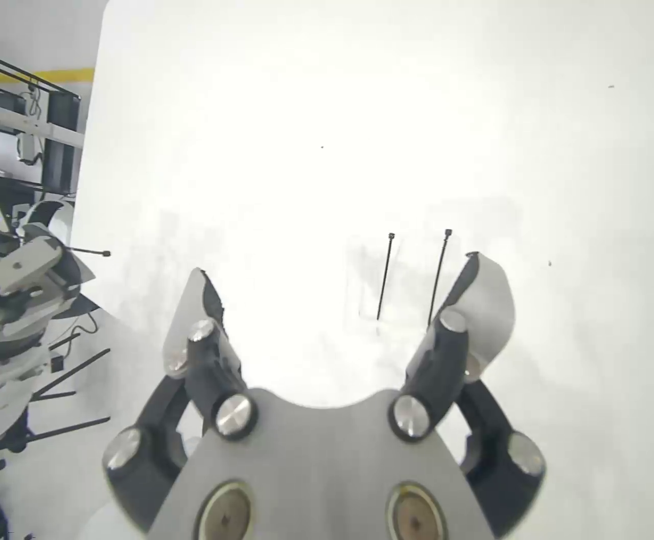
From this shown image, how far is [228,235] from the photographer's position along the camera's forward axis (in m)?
0.329

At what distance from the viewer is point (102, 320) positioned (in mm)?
1725

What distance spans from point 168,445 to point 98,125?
0.624 meters

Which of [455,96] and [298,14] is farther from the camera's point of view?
[298,14]

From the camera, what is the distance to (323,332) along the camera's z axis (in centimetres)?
27.0

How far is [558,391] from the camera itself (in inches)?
7.49

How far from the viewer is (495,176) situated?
0.667 feet

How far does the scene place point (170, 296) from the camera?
373 mm

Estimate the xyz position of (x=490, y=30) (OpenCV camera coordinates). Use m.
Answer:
(0.127, -0.192, 0.197)

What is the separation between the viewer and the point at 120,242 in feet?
1.361

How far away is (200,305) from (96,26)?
2.611 metres

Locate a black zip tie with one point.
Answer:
(91, 252)

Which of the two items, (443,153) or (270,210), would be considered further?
(270,210)

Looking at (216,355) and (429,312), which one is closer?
(216,355)

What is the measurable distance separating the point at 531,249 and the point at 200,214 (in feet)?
1.357

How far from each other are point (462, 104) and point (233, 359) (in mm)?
261

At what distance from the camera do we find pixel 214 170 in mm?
331

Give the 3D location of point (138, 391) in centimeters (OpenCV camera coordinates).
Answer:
(-146.9, 98.9, 162.6)
